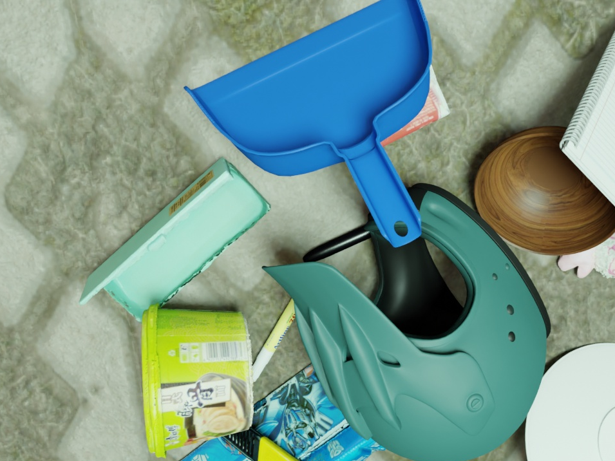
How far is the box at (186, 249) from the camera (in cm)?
57.9
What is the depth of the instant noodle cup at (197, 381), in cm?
58.5
